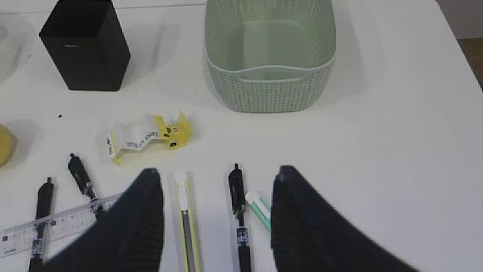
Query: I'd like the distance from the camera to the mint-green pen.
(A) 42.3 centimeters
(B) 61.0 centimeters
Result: (A)
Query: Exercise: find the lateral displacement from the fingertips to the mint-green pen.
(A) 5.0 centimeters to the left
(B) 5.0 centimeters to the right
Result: (B)
